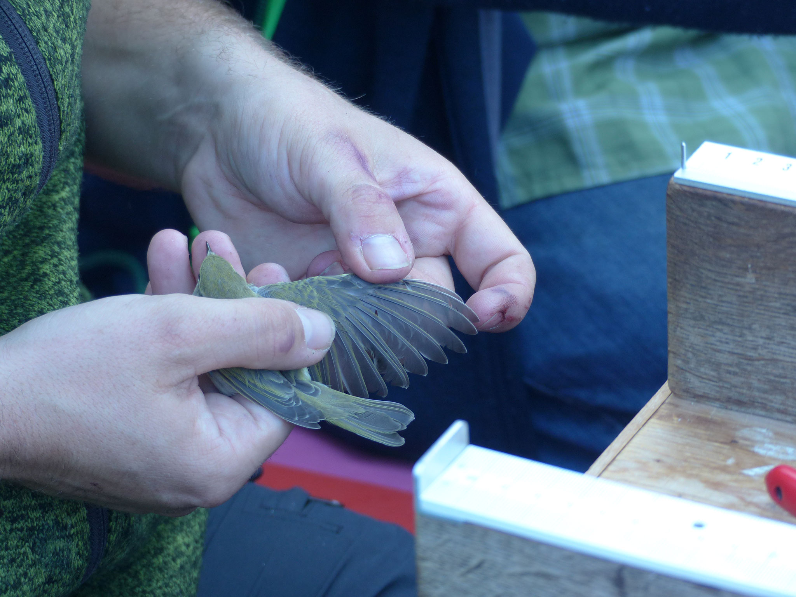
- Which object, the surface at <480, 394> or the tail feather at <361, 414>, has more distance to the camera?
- The surface at <480, 394>.
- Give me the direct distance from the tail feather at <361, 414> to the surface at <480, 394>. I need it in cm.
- About 17.4 cm.
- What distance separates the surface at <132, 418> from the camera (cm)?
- About 41.5 cm.
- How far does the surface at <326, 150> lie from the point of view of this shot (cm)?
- About 48.2 cm.
